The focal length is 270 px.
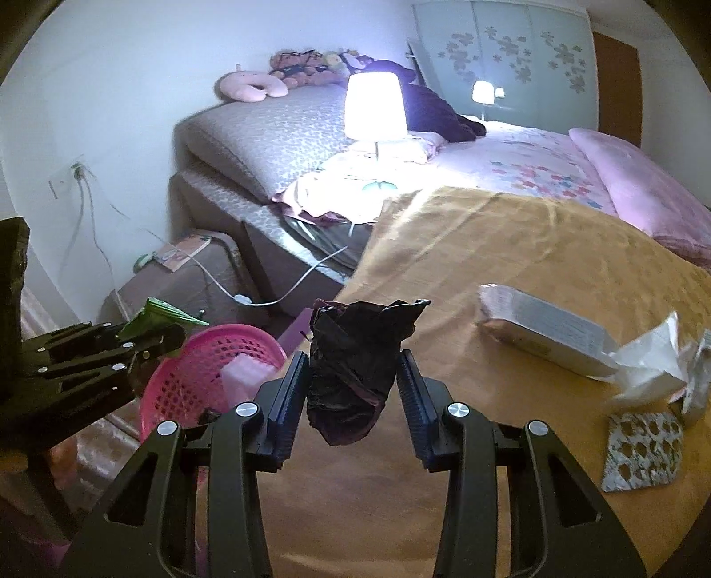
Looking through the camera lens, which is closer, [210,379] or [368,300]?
[368,300]

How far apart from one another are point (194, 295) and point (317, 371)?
0.82m

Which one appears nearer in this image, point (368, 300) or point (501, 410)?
point (501, 410)

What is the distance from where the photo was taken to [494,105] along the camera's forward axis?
236.3 cm

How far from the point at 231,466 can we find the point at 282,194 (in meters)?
0.89

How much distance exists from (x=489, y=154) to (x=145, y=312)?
123.4 centimetres

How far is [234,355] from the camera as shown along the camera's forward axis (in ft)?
1.09

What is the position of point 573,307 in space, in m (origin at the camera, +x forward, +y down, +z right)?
(0.178, 0.012, 0.186)

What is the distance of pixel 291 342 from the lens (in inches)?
20.70

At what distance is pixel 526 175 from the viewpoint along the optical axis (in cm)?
74.2

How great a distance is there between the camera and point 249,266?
0.92 meters

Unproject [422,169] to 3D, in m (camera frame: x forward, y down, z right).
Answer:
(0.869, -0.429, 0.241)

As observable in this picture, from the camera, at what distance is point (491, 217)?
292 millimetres

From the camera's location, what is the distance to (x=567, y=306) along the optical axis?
0.589 feet

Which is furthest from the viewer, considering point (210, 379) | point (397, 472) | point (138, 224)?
point (138, 224)

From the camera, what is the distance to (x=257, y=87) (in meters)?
0.91

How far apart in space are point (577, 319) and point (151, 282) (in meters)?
1.01

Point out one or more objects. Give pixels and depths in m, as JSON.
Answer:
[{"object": "dark crumpled wrapper", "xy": [355, 369], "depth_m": 0.104}, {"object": "long wrapped packet", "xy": [546, 329], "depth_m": 0.139}, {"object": "golden cloth", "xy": [488, 249], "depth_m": 0.249}]
